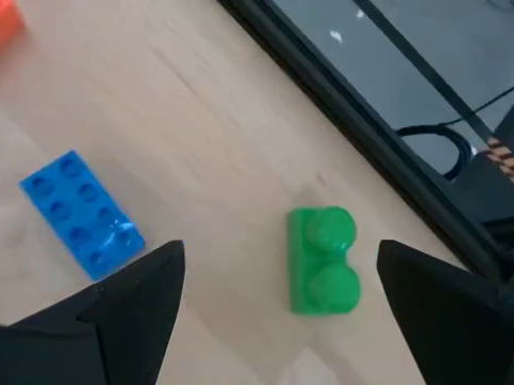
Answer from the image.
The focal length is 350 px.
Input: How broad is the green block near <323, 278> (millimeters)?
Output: 33 millimeters
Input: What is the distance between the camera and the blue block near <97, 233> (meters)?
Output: 0.174 meters
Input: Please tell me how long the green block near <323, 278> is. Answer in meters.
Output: 0.058 meters
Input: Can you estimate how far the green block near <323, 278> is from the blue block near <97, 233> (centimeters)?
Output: 11.9 centimeters
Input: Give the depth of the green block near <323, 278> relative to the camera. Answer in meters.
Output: 0.185 meters
